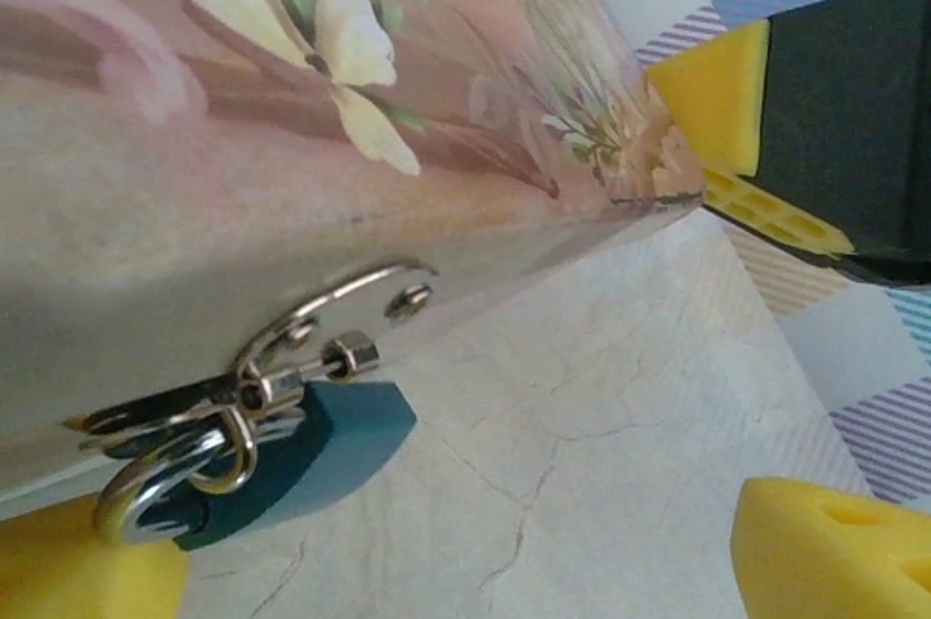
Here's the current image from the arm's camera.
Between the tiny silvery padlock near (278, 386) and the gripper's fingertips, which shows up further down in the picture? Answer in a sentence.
The gripper's fingertips are further down in the picture.
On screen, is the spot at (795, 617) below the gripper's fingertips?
Yes.
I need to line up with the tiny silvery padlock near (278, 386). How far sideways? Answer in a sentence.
To be in line with the tiny silvery padlock near (278, 386), the fingertips should slide 1.7 cm left.
